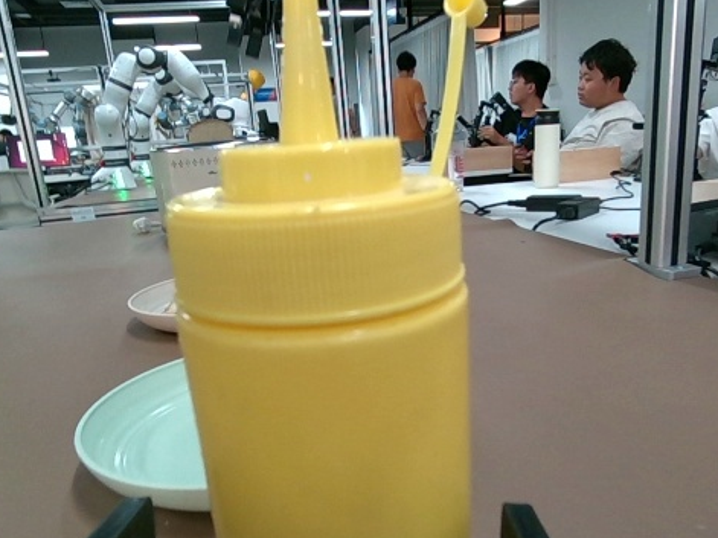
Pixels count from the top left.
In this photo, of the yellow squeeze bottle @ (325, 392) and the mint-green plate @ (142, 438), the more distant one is the mint-green plate.
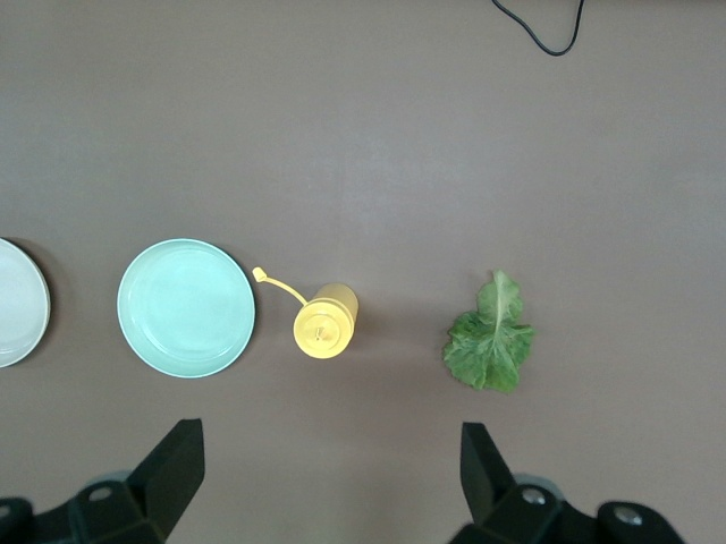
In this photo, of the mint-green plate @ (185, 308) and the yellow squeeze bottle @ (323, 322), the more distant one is the mint-green plate.
